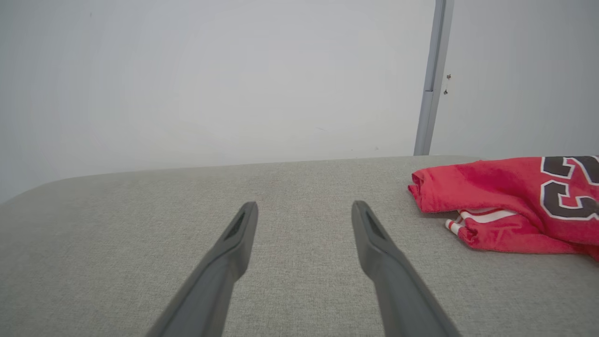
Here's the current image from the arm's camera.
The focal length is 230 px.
Distance from the spot at pixel <513, 36> to the garment @ <505, 206>? Answer in meters.
Answer:
0.568 metres.
Now determine: the garment @ <505, 206> or the spot at pixel <319, 65>, which is farther from the camera?
Answer:
The spot at pixel <319, 65>.
depth from camera for the spot at pixel <396, 48>
Answer in meters.
Answer:
0.537 metres.
What is the distance between the spot at pixel <174, 43> and the spot at pixel <556, 134>, measured point to point? Answer in meters.
Answer:
1.081 metres.
is the camera less than 0.3 metres away from the spot at pixel <295, 21>
Return a boolean.
Answer:
False
